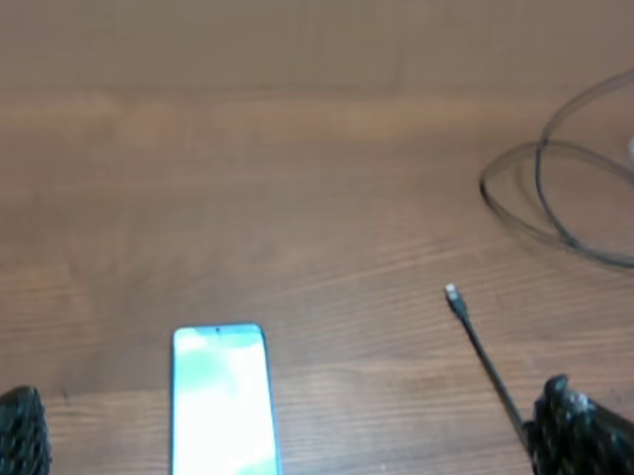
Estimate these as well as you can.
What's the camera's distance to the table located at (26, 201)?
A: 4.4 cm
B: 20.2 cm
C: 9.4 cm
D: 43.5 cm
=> D
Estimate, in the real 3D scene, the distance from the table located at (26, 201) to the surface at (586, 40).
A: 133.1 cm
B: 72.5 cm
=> B
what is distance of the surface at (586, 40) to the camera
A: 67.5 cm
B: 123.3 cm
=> A
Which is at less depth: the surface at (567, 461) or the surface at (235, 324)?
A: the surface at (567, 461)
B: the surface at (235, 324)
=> A
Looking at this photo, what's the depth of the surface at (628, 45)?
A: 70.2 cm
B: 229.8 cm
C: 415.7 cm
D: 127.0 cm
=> A
